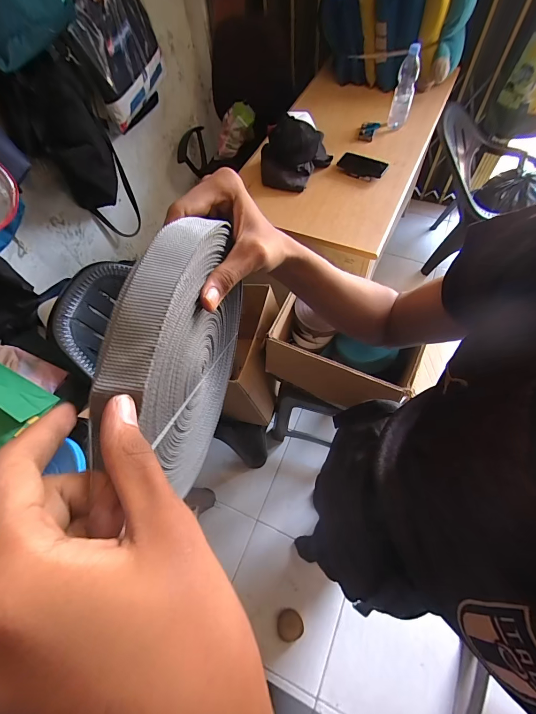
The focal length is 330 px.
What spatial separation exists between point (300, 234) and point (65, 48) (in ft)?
2.794

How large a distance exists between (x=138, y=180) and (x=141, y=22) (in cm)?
49.8

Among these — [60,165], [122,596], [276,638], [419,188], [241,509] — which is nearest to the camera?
[122,596]

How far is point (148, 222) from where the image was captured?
154.9cm

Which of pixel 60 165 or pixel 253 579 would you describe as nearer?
pixel 60 165

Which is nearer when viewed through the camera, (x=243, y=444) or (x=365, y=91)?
(x=243, y=444)

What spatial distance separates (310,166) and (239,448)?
101.9 cm

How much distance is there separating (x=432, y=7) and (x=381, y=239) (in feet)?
3.117

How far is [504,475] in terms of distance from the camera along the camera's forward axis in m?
0.208

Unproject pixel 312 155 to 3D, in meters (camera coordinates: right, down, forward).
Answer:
(0.151, -0.676, 1.098)

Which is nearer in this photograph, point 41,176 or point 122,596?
point 122,596

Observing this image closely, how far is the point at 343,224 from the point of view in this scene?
1031 millimetres

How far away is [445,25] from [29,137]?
149.2cm

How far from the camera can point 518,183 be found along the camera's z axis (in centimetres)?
143.4

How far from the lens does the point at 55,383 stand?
1028 millimetres

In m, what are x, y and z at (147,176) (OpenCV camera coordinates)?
(-0.534, -0.800, 1.445)

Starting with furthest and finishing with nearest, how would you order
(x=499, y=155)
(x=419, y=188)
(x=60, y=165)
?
(x=419, y=188) > (x=499, y=155) > (x=60, y=165)

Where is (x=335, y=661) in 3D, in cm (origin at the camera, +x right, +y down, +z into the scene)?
(22.7, 102.2, 109.5)

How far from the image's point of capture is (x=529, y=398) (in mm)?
196

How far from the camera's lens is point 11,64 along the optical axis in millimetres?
768

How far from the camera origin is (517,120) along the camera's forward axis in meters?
1.603

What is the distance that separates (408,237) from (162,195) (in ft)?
4.664

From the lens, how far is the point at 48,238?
3.930 ft
